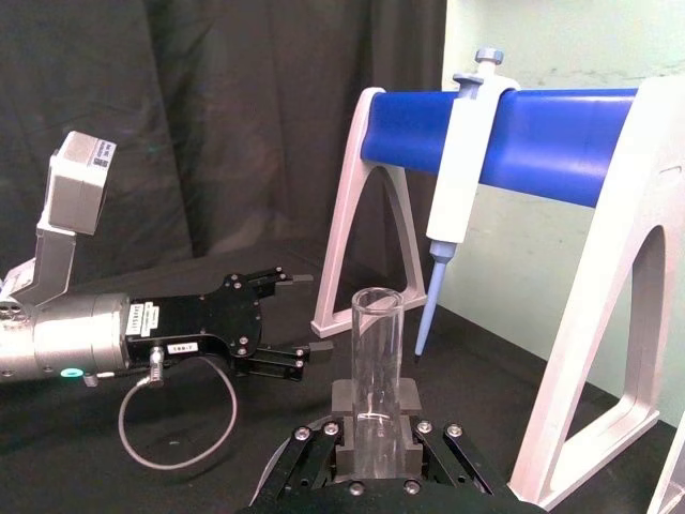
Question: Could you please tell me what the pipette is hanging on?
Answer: The pipette is hanging on a blue horizontal bar held up by pale supports.

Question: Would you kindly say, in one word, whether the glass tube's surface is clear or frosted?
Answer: Clear

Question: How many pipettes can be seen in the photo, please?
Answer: Just one

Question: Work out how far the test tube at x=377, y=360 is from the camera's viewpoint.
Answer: Approximately 133 millimetres.

